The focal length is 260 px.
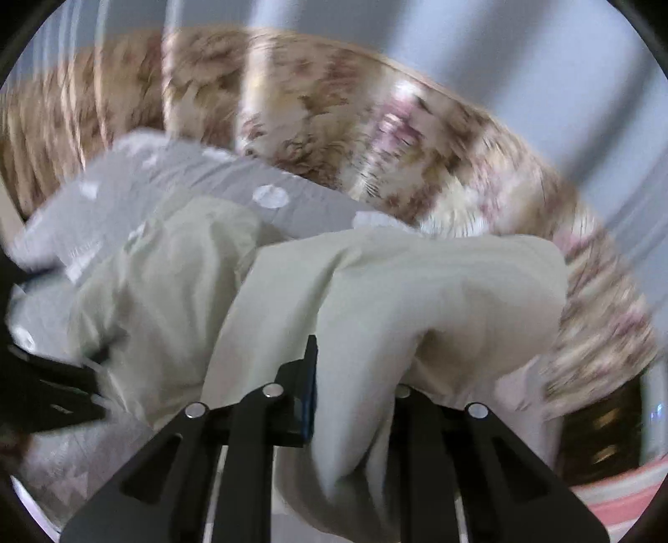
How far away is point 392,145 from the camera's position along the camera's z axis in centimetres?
39.4

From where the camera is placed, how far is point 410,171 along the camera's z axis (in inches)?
17.30

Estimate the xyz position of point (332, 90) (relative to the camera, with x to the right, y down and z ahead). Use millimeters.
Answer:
(-5, -344, 392)

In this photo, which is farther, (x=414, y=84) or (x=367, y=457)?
(x=414, y=84)

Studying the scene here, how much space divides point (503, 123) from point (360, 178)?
30.0cm

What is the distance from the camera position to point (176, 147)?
0.393 meters

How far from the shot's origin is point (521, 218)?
0.372 meters

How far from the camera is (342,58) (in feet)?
1.091

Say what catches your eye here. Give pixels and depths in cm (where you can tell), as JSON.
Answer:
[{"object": "bedspread", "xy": [188, 176], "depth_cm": 35.8}, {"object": "garment", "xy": [397, 293]}, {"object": "curtain", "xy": [418, 138], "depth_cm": 37.3}]

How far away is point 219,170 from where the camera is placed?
38.2 centimetres

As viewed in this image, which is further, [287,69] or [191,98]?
[191,98]

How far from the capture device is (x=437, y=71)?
0.271 meters

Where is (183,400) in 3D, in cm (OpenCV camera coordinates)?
(-13.8, 11.5, 18.4)

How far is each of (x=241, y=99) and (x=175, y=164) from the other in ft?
0.541

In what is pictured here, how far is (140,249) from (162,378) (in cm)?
16.2

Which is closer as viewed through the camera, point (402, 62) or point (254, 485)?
point (254, 485)

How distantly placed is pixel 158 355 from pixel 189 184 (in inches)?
11.10

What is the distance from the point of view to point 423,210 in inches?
20.91
